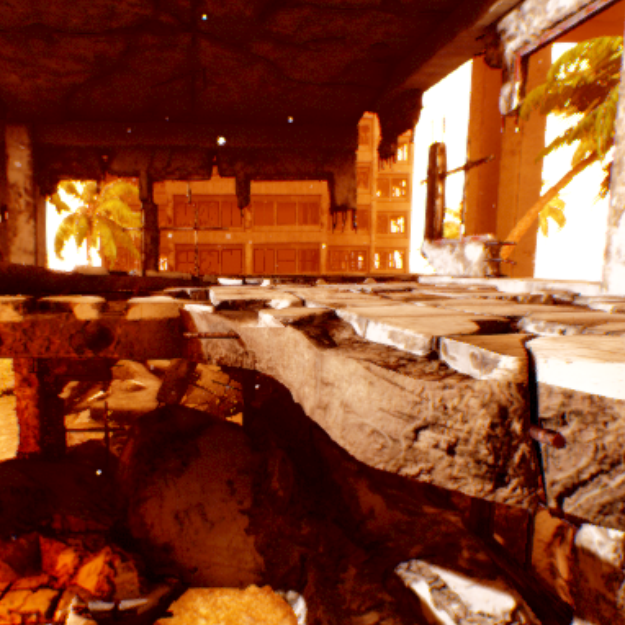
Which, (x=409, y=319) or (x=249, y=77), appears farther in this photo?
(x=249, y=77)

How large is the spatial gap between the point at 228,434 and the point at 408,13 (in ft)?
16.4

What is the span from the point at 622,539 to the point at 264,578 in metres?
3.23

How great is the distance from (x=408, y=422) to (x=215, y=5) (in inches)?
210

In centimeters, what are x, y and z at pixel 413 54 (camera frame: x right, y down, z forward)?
(111, -297, 657)

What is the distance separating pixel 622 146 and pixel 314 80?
434cm

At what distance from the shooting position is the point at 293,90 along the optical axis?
7105 millimetres

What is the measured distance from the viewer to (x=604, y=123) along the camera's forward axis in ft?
46.4

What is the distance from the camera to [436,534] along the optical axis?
5296 millimetres

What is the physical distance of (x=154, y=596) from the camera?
456 centimetres

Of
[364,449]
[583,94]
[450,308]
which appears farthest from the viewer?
[583,94]

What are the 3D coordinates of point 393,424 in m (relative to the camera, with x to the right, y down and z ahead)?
(0.22, 0.32, 1.50)

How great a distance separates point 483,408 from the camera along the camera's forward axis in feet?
4.39

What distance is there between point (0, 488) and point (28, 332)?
3.03m

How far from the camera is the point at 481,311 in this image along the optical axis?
250 centimetres

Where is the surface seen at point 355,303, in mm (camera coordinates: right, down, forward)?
(225, -39, 3008)

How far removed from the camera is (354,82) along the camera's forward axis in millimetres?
7092

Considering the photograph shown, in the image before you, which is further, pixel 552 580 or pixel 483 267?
pixel 483 267

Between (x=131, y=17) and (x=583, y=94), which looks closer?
(x=131, y=17)

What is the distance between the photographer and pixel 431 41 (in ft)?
20.1

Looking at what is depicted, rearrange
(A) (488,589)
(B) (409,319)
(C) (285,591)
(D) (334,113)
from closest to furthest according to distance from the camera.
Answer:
1. (B) (409,319)
2. (A) (488,589)
3. (C) (285,591)
4. (D) (334,113)

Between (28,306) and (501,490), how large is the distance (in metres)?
2.78

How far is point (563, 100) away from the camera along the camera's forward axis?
16499 mm
